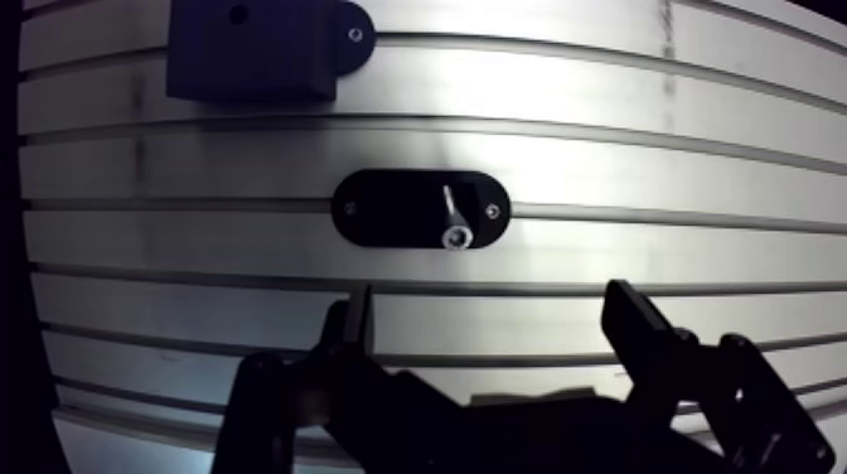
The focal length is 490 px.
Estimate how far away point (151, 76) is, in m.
0.271
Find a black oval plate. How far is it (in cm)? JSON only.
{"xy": [390, 208], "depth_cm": 27.3}
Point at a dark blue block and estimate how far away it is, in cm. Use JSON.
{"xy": [252, 52], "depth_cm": 20.2}
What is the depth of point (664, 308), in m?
0.297
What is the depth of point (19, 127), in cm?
27.7
